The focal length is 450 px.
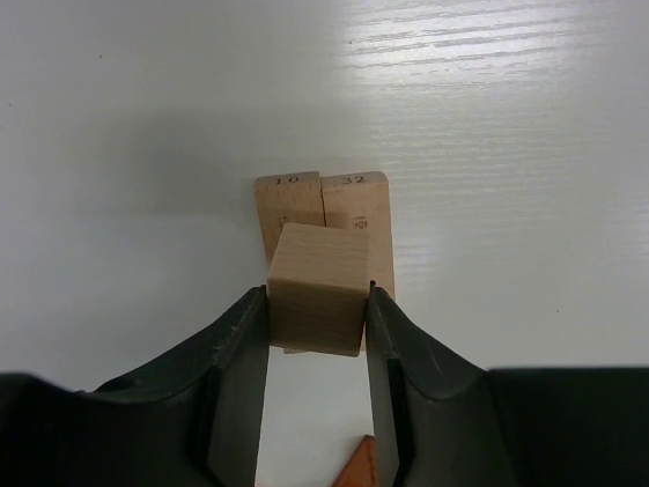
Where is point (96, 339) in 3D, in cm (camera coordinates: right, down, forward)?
(-10.2, 4.3, 20.5)

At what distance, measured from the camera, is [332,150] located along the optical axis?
6.82 inches

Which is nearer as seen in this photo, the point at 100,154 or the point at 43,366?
the point at 100,154

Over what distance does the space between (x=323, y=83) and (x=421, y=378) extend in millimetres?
122

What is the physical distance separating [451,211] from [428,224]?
1.1 cm

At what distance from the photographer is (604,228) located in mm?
190

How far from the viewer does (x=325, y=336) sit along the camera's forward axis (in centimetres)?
14.1

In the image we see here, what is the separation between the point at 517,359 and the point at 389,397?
165mm

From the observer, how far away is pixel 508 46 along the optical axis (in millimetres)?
160

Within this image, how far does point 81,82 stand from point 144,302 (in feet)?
0.297

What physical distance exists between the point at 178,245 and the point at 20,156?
0.215ft

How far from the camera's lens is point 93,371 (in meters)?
0.212

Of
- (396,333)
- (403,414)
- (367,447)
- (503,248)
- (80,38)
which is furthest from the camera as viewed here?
(367,447)

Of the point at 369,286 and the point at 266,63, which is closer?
the point at 369,286

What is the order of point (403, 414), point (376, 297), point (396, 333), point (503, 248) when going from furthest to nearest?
point (503, 248) → point (376, 297) → point (396, 333) → point (403, 414)

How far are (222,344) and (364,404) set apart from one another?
14.9 cm

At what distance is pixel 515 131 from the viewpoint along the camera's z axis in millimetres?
172

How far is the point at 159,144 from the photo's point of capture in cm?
17.0

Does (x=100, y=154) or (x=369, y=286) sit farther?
(x=100, y=154)

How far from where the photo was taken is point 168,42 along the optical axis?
156 mm

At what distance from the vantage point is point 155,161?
0.567ft

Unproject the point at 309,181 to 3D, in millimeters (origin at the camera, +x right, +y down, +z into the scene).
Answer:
(-5, -23, 166)

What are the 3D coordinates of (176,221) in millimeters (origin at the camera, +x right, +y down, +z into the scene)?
(-59, -9, 183)
